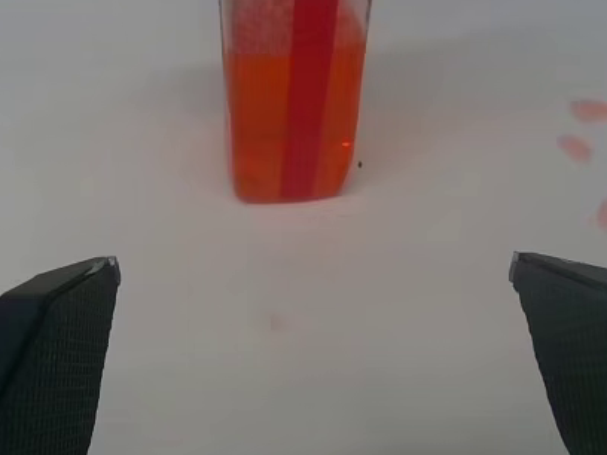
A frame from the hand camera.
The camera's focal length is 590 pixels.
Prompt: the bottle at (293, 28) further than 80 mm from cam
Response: Yes.

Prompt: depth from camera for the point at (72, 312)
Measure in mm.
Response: 80 mm.

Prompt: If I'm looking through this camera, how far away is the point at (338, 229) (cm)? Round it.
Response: 22 cm.

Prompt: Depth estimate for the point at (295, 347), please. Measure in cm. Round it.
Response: 18 cm.

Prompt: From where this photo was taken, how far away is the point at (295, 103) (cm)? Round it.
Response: 19 cm.

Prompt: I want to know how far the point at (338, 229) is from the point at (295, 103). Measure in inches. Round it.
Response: 2 in.

